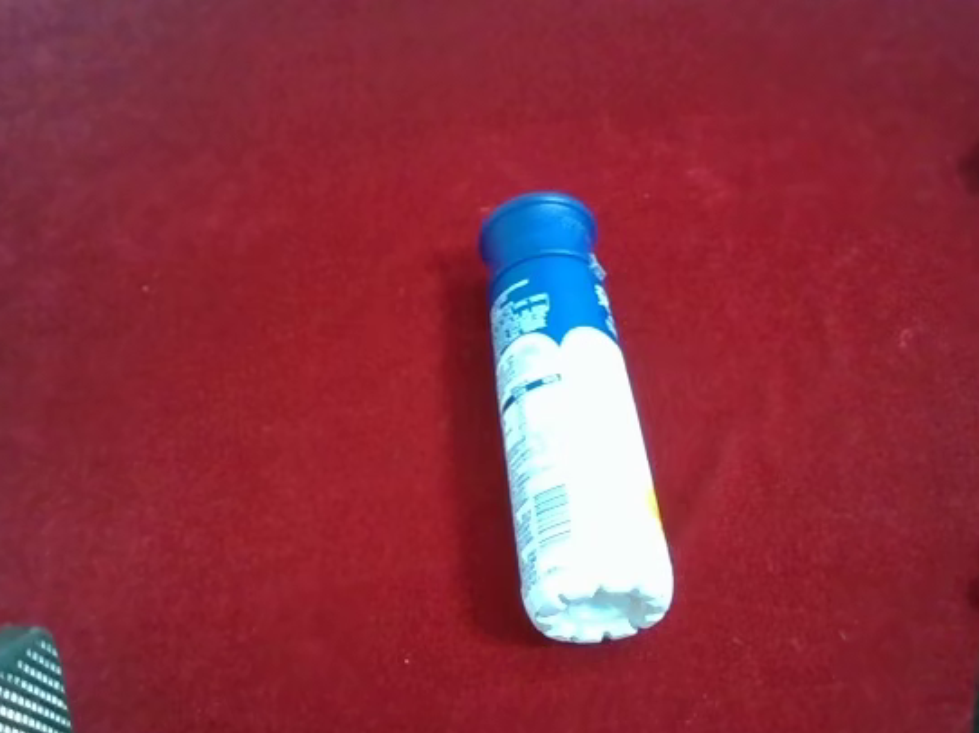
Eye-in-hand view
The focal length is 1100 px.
the bottle aperture needed (m) = 0.048
